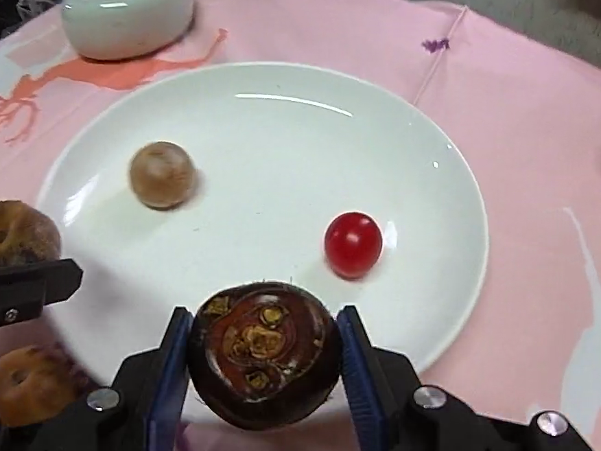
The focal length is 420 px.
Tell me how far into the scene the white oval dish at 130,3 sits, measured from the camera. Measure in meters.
0.337

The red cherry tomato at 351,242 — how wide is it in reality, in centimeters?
3.1

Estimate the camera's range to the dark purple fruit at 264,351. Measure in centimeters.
10.3

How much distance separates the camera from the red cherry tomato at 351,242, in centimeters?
20.6

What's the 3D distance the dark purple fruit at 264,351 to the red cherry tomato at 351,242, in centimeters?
11.3

